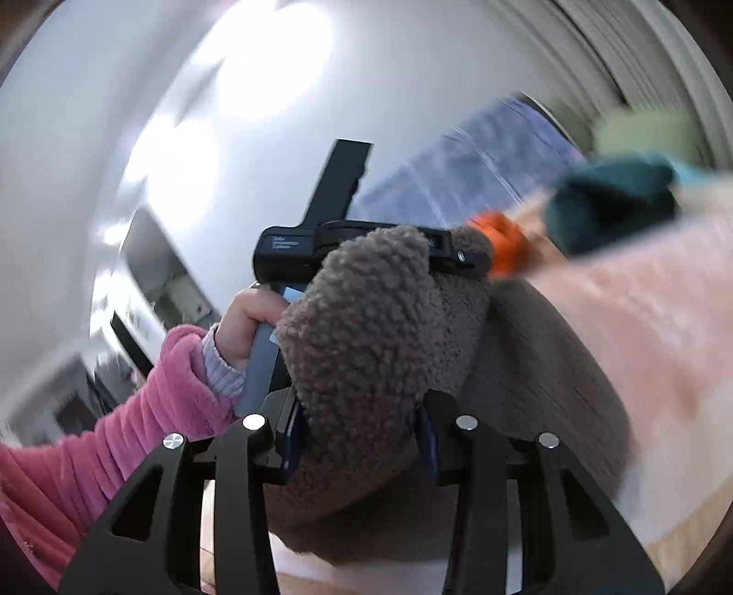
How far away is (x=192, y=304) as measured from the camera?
3.73 meters

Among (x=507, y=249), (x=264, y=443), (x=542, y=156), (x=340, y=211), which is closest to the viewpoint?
(x=264, y=443)

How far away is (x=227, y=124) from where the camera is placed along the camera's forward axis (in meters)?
1.41

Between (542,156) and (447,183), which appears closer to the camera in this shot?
(542,156)

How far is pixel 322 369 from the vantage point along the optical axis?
8.2 cm

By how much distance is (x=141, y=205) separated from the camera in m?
1.85

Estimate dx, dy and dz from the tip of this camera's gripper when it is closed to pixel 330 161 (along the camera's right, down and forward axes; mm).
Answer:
(-26, -140, 68)

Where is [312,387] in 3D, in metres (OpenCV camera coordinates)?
(-0.016, 0.028, 0.083)

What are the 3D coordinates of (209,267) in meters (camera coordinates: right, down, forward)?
(-1.167, -0.232, 1.895)

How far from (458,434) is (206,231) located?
6.995 ft

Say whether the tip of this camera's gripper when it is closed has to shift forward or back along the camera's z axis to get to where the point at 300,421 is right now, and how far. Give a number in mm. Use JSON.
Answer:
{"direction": "back", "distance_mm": 47}

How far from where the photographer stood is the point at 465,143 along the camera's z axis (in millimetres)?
1020

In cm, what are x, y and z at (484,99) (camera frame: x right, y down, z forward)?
(58.6, -96.2, 102.1)

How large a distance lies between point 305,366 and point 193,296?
446.1 cm

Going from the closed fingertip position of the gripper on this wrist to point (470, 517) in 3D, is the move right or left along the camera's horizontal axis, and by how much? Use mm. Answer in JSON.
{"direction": "right", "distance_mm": 20}

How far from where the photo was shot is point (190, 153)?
1.55 m

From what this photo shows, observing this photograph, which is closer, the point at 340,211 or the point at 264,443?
the point at 264,443

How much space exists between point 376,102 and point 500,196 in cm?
79.2

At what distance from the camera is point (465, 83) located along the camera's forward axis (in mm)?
1020

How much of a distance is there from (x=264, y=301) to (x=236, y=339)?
0.04 m

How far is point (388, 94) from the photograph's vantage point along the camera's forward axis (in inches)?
45.19

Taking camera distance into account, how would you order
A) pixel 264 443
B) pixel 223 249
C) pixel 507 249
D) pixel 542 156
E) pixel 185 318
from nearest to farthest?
pixel 264 443 < pixel 507 249 < pixel 542 156 < pixel 223 249 < pixel 185 318

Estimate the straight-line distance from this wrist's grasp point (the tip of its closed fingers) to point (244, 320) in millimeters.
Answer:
92

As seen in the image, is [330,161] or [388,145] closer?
[330,161]

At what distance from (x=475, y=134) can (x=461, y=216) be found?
0.39 m

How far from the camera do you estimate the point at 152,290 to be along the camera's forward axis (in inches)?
127.34

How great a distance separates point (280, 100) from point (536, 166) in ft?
4.53
